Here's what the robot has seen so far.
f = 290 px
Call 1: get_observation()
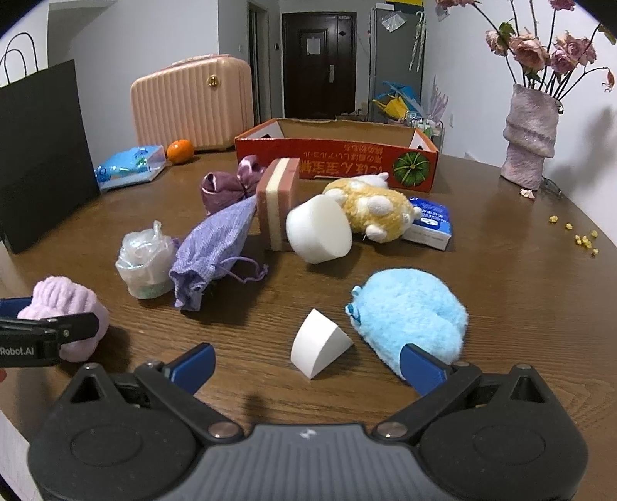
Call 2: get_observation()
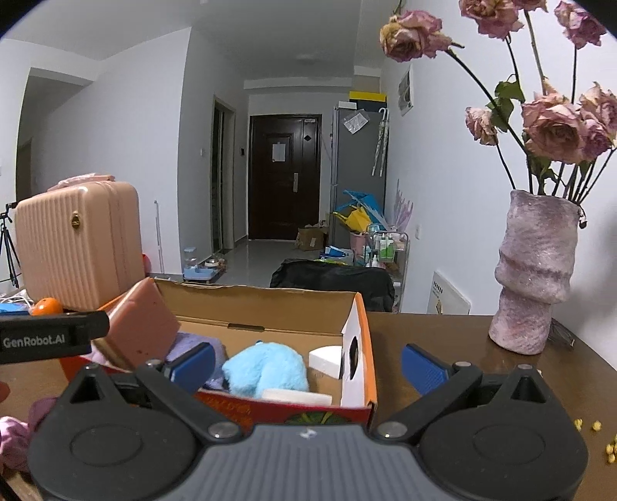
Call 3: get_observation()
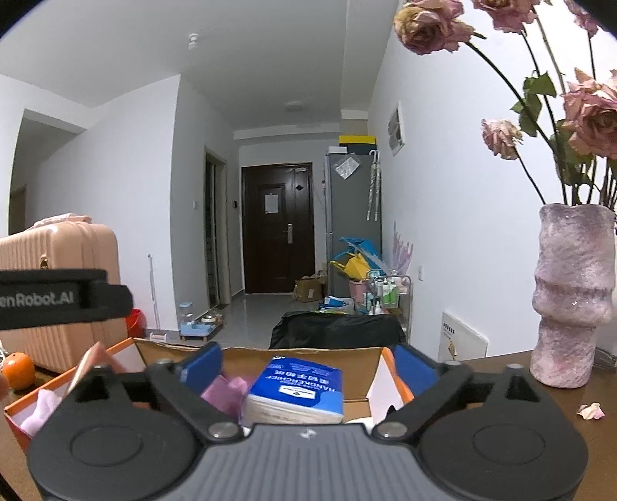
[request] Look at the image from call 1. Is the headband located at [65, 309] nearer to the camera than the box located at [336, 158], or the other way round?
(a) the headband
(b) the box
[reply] (a) the headband
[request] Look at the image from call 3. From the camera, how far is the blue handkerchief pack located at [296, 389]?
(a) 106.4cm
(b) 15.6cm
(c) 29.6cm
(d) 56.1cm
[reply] (b) 15.6cm
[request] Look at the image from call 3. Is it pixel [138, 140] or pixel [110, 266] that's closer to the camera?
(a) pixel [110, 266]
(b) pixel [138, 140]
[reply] (a) pixel [110, 266]
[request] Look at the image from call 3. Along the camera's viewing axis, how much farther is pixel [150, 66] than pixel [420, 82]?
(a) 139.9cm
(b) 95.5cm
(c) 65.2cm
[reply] (c) 65.2cm
